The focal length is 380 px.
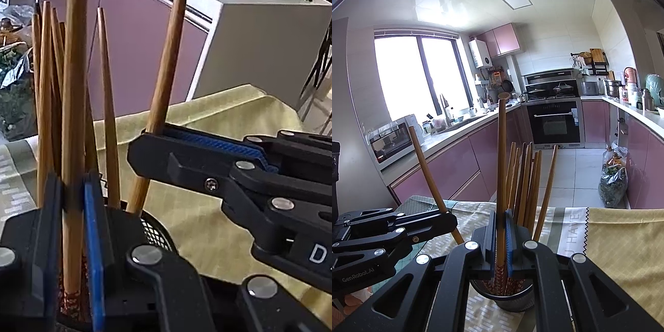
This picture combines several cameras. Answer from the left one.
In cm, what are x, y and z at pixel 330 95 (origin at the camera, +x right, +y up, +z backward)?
(162.4, 58.5, -335.9)

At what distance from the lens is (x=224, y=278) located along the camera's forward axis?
0.328 metres

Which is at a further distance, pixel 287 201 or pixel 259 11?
pixel 259 11

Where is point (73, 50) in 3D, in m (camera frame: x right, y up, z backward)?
(-0.027, 0.034, -0.103)

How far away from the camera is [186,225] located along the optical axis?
36.0 cm

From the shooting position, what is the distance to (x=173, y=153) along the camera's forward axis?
0.147 meters

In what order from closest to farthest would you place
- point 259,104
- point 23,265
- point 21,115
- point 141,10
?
point 23,265 < point 259,104 < point 141,10 < point 21,115

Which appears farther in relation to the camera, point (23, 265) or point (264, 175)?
point (264, 175)

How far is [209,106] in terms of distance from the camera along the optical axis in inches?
20.76

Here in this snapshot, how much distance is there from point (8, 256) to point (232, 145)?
102 mm

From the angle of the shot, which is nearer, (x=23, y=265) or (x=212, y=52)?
(x=23, y=265)

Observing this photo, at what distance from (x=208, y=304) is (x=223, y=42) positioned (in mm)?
753

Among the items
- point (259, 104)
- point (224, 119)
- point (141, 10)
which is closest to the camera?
point (224, 119)

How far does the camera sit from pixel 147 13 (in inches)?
33.65

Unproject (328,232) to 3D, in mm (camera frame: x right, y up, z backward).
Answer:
(46, -20, -97)

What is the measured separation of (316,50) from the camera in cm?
114.5

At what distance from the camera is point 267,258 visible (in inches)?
4.38

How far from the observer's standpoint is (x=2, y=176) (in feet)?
1.083

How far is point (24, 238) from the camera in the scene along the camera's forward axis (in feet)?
0.295

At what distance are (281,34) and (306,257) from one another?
0.919 m

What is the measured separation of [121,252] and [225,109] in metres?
0.464

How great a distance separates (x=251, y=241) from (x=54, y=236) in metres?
0.308

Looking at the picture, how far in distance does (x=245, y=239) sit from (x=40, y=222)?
0.303 m
